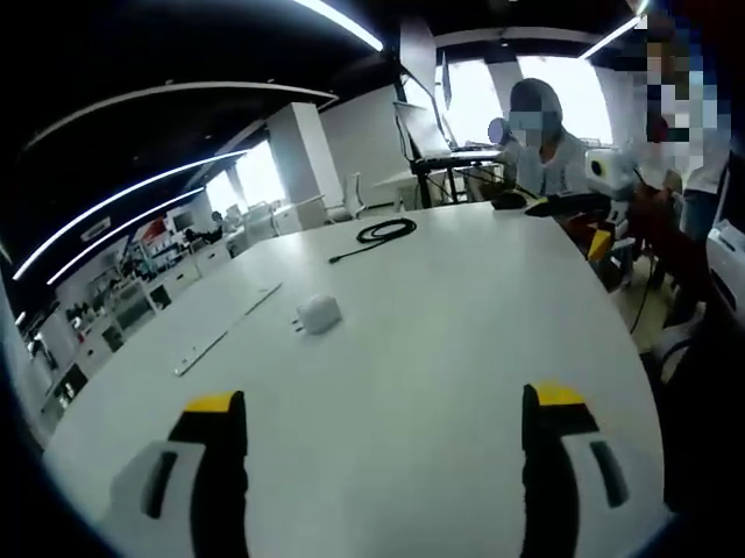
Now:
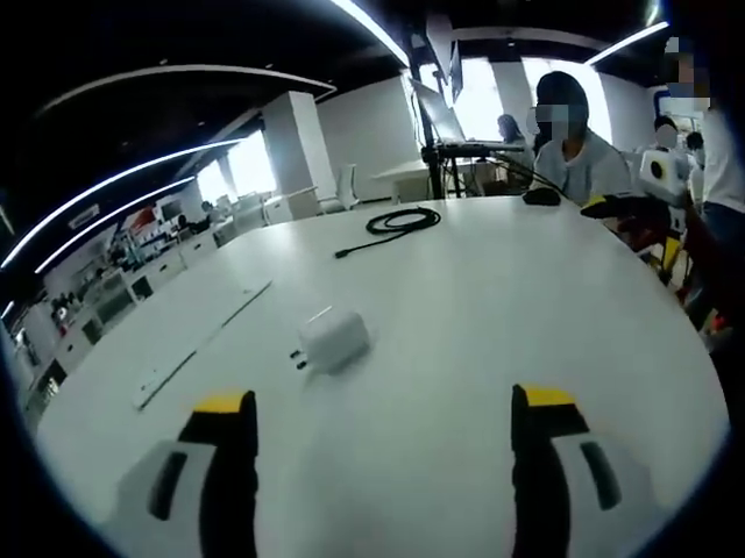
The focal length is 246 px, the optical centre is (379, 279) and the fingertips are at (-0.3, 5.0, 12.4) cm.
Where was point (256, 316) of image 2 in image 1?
[264, 318]
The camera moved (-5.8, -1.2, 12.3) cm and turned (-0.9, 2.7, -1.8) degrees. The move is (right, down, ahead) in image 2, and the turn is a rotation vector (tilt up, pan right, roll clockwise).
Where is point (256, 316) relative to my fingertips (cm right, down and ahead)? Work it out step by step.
Same point in image 1: (264, 318)
Lens distortion: small
Corrected for the turn = (264, 318) rotated by (0.9, -2.7, 1.8) degrees = (249, 311)
Parallax in x = 249 - 256 = -7 px, too small to triangulate
Depth ≈ 29.7 cm
Right of the camera ≈ -16.3 cm
Down from the camera ≈ 5.0 cm
From the fingertips = (right, down, depth) - fingertips = (-16.3, 5.0, 29.7) - (-0.3, 5.0, 12.4) = (-16.0, 0.0, 17.3) cm
Is that point where the fingertips would close? no
